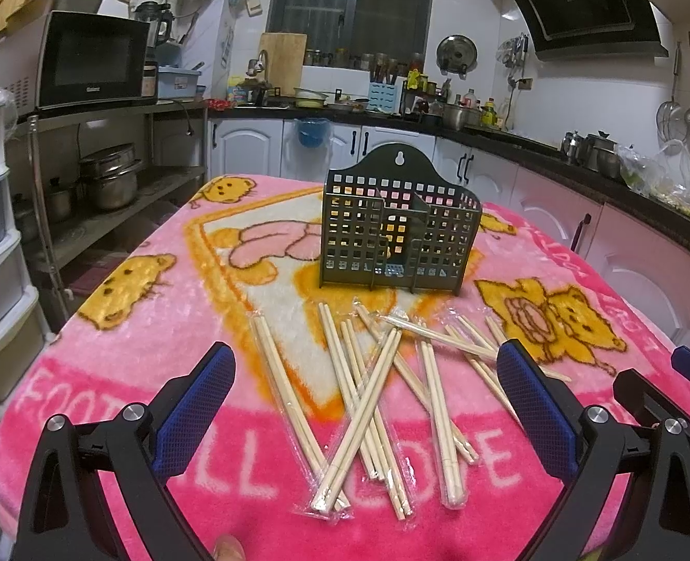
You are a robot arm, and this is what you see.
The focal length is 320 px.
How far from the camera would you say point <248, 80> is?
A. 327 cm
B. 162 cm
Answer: B
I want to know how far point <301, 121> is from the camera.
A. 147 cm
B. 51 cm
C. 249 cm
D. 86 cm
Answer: A
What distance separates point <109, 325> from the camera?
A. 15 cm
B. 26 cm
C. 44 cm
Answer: B
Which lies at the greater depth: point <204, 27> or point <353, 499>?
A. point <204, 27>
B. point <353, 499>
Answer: A
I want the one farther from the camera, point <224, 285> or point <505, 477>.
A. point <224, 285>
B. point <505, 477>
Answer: A
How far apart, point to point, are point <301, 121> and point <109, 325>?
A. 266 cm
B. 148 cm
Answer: B
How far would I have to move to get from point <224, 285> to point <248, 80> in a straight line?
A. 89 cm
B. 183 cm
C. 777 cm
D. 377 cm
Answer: B
